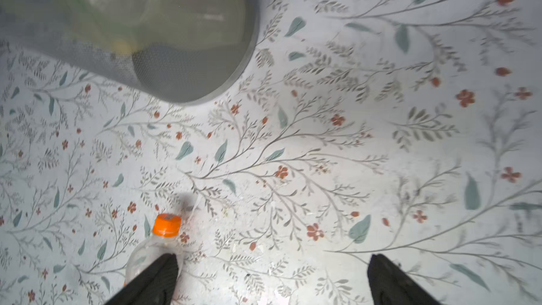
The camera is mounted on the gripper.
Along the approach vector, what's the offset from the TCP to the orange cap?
The orange cap is 118 mm ahead.
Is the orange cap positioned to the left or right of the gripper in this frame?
I'd say left.
